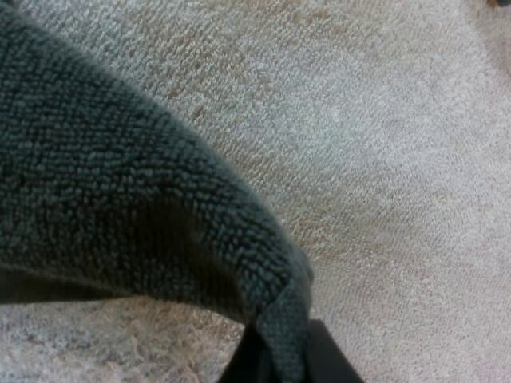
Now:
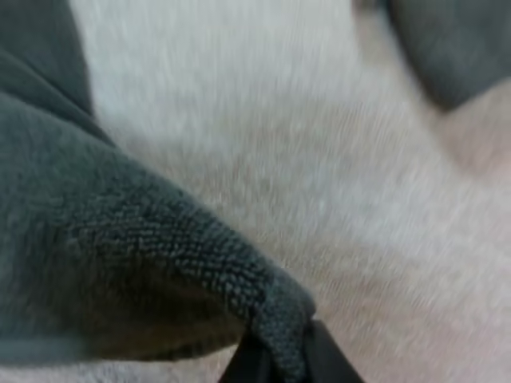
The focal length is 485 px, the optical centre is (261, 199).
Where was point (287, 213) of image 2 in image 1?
[292, 123]
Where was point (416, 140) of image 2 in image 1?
[459, 34]
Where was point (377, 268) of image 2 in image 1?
[396, 197]
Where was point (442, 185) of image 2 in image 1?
[484, 96]
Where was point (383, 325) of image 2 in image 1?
[397, 266]
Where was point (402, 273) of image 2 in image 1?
[426, 204]
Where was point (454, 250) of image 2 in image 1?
[488, 177]
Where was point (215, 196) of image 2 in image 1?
[195, 96]
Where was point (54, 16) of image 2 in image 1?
out of view
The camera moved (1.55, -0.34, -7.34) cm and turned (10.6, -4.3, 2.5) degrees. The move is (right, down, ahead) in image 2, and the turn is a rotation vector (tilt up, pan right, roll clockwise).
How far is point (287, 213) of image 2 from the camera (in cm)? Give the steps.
Same point in image 1: (292, 123)
Lens distortion: small
With the camera's turn undone = (292, 123) rotated by (-10.6, 4.3, -2.5) degrees = (327, 211)
Parallax in x = 327 − 287 = 40 px
Pixels from centre = 327 − 261 = 66 px
Depth = (focal length × move right − pixels from centre × move ahead) / parallax = (485 × 1.55 − 66 × (-7.34)) / 40 = (751.75 − (-484.44)) / 40 = 1236.19 / 40 = 30.9 cm
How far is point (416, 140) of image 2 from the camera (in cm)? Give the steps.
Same point in image 1: (459, 34)
Lens distortion: small
With the camera's turn undone = (459, 34) rotated by (-10.6, 4.3, -2.5) degrees = (487, 117)
Parallax in x = 487 − 416 = 71 px
Pixels from centre = 487 − 261 = 226 px
Depth = (focal length × move right − pixels from centre × move ahead) / parallax = (485 × 1.55 − 226 × (-7.34)) / 71 = (751.75 − (-1658.84)) / 71 = 2410.59 / 71 = 34.0 cm
